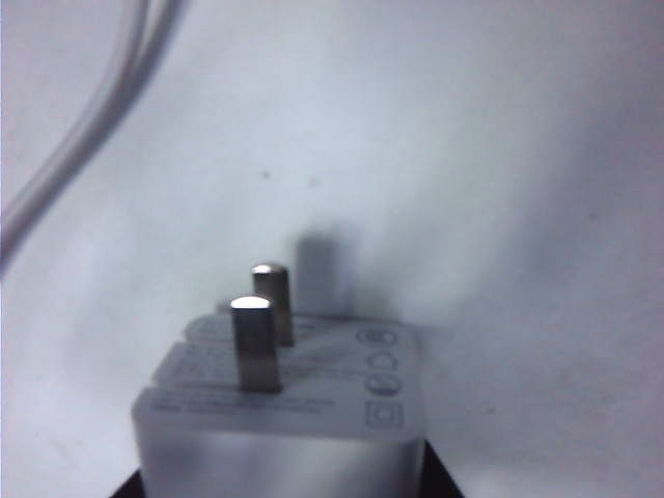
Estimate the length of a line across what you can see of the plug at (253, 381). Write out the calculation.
Physical size ≈ 4.2 cm
Opposite edges: (154, 381), (418, 381)
Apparent size = 418 − 154 = 264 px
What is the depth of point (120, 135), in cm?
8.7
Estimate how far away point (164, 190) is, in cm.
8.9
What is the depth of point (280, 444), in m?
0.065
